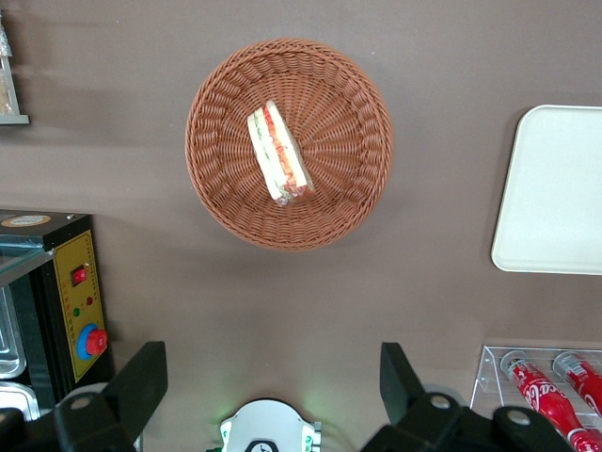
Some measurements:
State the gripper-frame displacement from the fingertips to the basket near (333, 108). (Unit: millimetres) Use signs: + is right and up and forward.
(+59, +168, +409)
